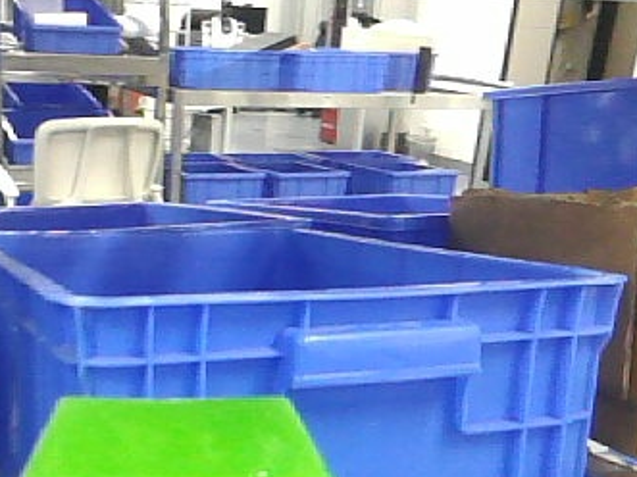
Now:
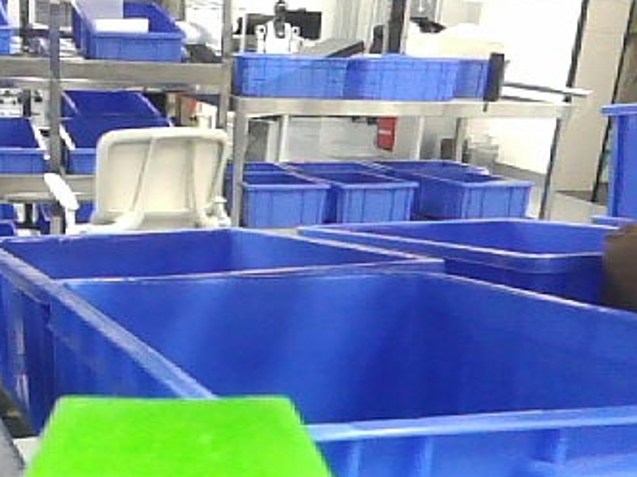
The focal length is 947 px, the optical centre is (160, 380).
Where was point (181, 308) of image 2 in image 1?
[81, 257]
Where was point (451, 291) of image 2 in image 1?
[308, 242]
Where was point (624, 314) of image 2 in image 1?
[426, 249]
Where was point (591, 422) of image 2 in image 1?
[327, 298]
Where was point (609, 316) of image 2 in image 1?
[415, 251]
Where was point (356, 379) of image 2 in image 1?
hidden
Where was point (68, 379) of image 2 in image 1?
out of view
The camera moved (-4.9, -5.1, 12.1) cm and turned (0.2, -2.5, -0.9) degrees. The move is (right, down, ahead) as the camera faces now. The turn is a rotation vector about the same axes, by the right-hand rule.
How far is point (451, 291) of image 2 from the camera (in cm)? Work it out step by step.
Match in image 1: (308, 242)
Lens distortion: small
With the camera's turn undone = (308, 242) rotated by (-0.2, 2.5, 0.9) degrees = (353, 247)
Shift in x = 353 - 451 = -98 px
Pixels from centre = 353 - 160 = 193 px
Depth = (focal length * move right - pixels from centre * move ahead) / shift = (947 * (-4.9) - 193 * 12.1) / (-98) = (-4640.3 - 2335.3) / (-98) = -6975.6 / (-98) = 71.2 cm
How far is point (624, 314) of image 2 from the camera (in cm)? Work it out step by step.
Match in image 1: (426, 249)
Lens distortion: small
With the camera's turn undone = (426, 249) rotated by (-0.2, 2.5, 0.9) degrees = (473, 255)
Shift in x = 473 - 624 = -151 px
Pixels from centre = 473 - 160 = 313 px
Depth = (focal length * move right - pixels from centre * move ahead) / shift = (947 * (-4.9) - 313 * 12.1) / (-151) = (-4640.3 - 3787.3) / (-151) = -8427.6 / (-151) = 55.8 cm
